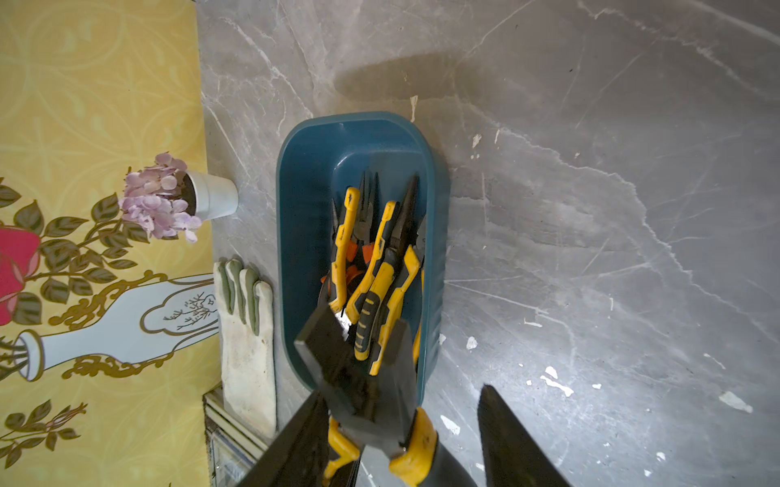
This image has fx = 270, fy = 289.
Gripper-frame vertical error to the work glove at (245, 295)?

down by 0.164 m

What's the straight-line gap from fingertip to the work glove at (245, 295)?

0.401 m

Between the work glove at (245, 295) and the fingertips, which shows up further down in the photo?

the fingertips

